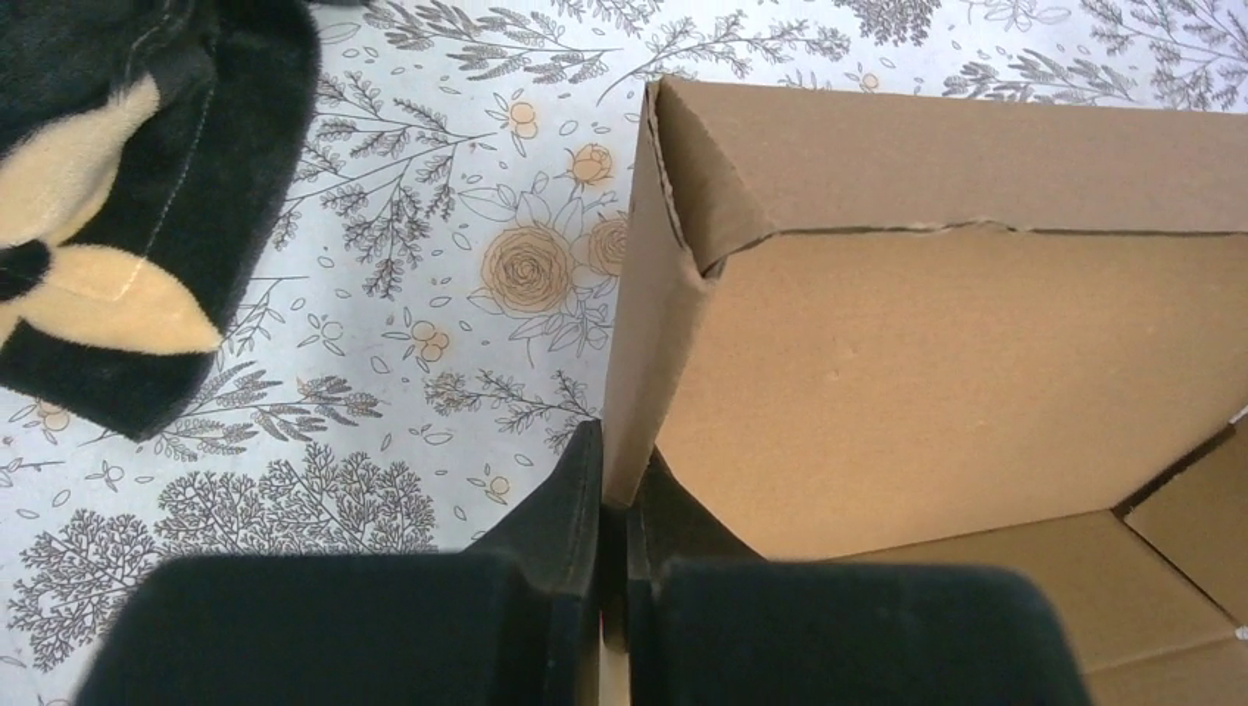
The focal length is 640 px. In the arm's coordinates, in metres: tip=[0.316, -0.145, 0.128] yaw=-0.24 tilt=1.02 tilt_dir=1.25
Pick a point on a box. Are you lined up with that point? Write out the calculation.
Box: pixel (929, 346)
Spot straight below the gripper: (617, 439)
Offset right in the picture: about 0.092 m
Offset up in the picture: about 0.028 m
Picture right, in the arm's axes = (cos(yaw), sin(yaw)) = (cos(-0.24), sin(-0.24)) = (0.971, -0.238)
Picture up, in the arm's axes = (-sin(yaw), cos(yaw)) = (0.238, 0.971)
Move = offset right * picture right + offset up * picture up = 0.092 * (0.971, -0.238) + 0.028 * (0.238, 0.971) = (0.096, 0.005) m
New position = tip + move = (0.316, -0.145) + (0.096, 0.005) = (0.412, -0.140) m
Distance to move = sqrt(0.096^2 + 0.005^2) = 0.096 m
Lined up (within 0.02 m)? 0.096 >= 0.02, so no
